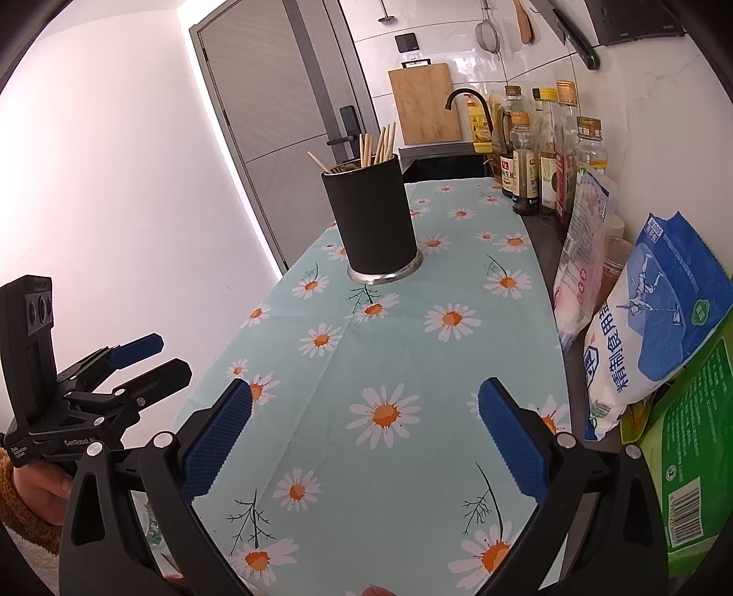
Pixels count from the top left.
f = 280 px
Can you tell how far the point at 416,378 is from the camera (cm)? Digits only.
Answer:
25.8
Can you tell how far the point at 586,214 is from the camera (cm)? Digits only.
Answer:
18.7
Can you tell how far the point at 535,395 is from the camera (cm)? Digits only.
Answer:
20.3
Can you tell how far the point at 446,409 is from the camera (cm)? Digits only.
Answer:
22.3
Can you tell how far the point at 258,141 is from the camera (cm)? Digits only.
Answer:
132.7
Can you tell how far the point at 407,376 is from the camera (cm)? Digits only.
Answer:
26.3
